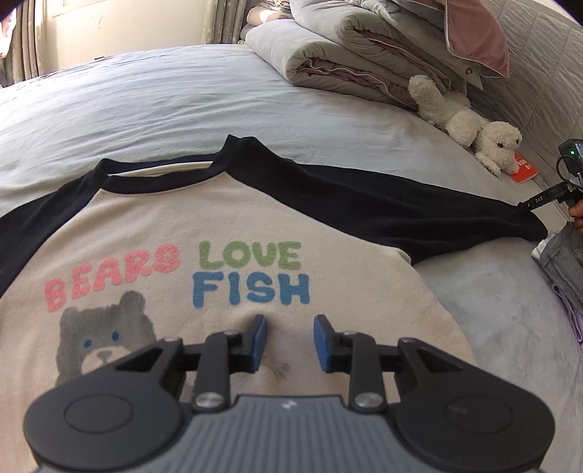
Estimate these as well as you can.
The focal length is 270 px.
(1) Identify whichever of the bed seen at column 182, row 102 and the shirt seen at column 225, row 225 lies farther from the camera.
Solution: The bed
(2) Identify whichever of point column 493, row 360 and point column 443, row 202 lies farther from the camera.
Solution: Point column 443, row 202
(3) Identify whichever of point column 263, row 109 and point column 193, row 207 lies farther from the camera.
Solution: Point column 263, row 109
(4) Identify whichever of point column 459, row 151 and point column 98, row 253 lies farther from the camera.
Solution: Point column 459, row 151
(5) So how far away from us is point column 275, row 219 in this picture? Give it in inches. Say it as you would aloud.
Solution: Nine inches
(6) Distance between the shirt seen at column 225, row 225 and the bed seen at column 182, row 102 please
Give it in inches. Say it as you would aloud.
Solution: Thirteen inches
